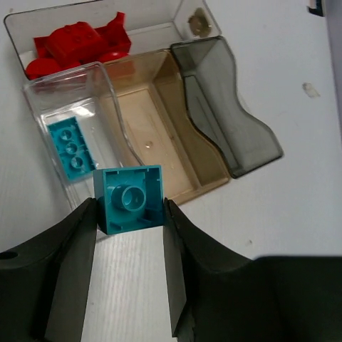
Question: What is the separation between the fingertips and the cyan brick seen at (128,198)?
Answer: 10 mm

